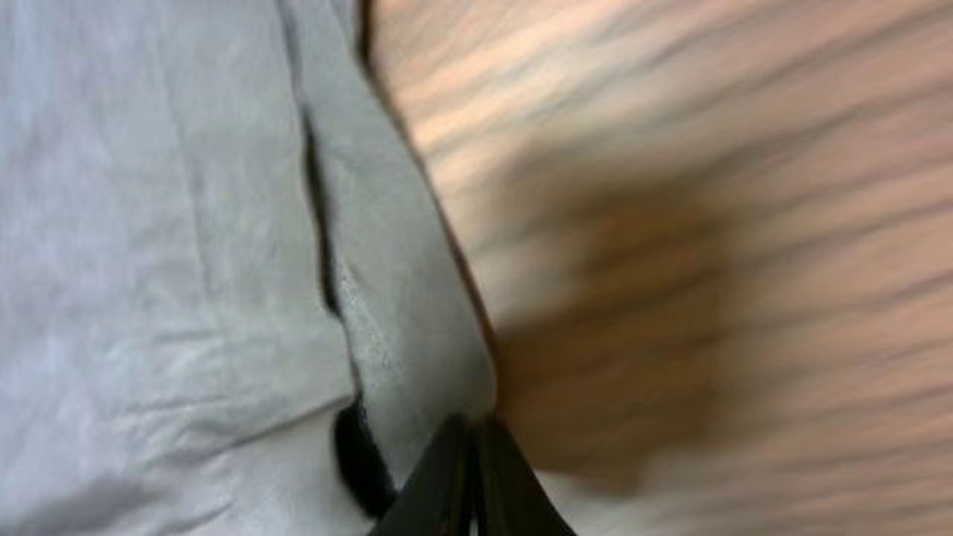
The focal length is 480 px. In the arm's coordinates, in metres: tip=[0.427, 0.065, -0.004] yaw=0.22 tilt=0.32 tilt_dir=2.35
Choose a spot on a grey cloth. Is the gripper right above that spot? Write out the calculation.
Grey cloth: pixel (183, 358)
Spot straight below the gripper: (478, 422)
Gap right in the image ≈ -0.078 m
Gap up in the image ≈ 0.007 m
Image right, in the arm's axes = (cos(yaw), sin(yaw)) = (cos(0.22), sin(0.22)) = (0.976, 0.218)
Image up, in the arm's axes = (-sin(yaw), cos(yaw)) = (-0.218, 0.976)
Move = gap right · image right + gap up · image up = -0.078 · (0.976, 0.218) + 0.007 · (-0.218, 0.976) = (-0.078, -0.010) m
Goal = tip + move = (0.427, 0.065) + (-0.078, -0.010) = (0.349, 0.055) m
Distance to move = √((-0.078)² + (-0.010)²) = 0.079 m
Lined up (within 0.02 m)? 0.079 ≥ 0.02, so no
